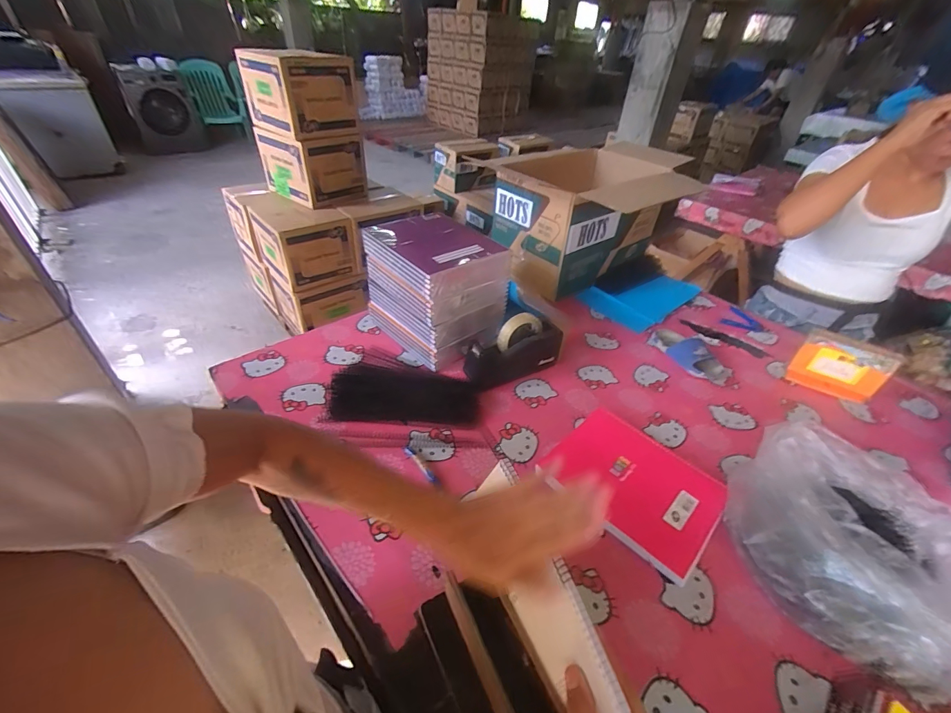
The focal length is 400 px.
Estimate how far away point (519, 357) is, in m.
0.79
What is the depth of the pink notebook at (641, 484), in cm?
65.3
